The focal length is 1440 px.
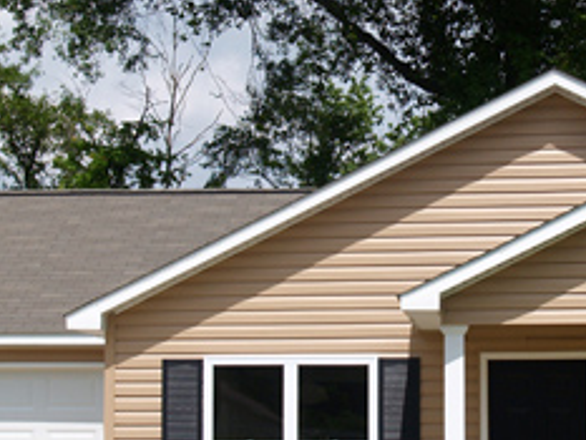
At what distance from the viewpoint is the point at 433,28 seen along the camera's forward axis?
2897 cm

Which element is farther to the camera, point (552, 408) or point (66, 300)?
point (66, 300)

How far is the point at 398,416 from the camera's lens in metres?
13.3

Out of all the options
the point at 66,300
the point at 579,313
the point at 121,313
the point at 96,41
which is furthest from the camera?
the point at 96,41

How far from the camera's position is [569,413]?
1304cm

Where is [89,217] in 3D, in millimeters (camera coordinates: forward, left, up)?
(18351, 2519, 22)

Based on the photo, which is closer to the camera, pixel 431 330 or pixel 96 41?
pixel 431 330

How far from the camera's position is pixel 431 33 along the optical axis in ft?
95.3

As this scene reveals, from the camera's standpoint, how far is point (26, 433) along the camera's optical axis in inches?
629

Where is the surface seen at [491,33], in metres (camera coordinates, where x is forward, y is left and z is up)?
(28.77, -3.96, 3.72)

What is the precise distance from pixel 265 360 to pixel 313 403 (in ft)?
1.95

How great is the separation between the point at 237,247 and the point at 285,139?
17452 millimetres

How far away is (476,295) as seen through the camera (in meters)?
11.7

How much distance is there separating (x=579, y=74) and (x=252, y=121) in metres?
7.87

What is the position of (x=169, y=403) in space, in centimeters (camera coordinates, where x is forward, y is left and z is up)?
(1348, 114, -170)

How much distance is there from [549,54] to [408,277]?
1503 cm

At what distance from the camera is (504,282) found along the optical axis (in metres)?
11.7

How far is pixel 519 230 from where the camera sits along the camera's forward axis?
13.6 meters

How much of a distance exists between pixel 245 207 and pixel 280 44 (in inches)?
499

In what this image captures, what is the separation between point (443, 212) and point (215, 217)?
4882 mm

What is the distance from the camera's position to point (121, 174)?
3179 centimetres

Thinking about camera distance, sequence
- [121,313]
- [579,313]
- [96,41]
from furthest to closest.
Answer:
[96,41]
[121,313]
[579,313]

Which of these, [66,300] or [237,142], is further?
[237,142]
